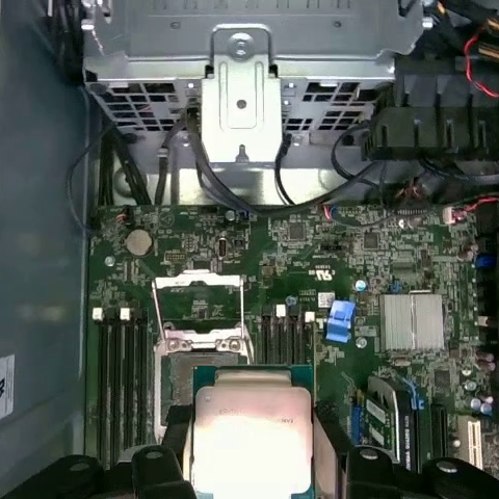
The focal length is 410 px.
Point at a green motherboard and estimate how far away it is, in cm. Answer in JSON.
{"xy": [266, 278], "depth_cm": 32.1}
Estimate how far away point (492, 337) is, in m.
0.31
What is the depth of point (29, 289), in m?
0.23
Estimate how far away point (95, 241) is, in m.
0.32
